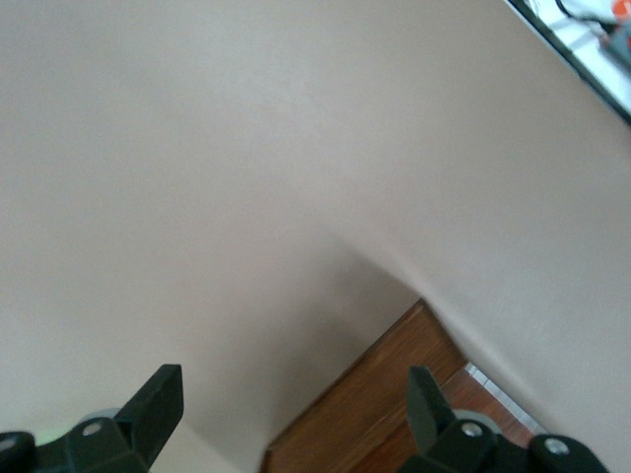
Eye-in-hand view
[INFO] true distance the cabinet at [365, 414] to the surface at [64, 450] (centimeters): 37.5
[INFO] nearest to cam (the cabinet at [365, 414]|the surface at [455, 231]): cabinet at [365, 414]
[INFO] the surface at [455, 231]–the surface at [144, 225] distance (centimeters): 45.3
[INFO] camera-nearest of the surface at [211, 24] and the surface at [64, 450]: surface at [64, 450]
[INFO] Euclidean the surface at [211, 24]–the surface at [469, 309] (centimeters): 54.3
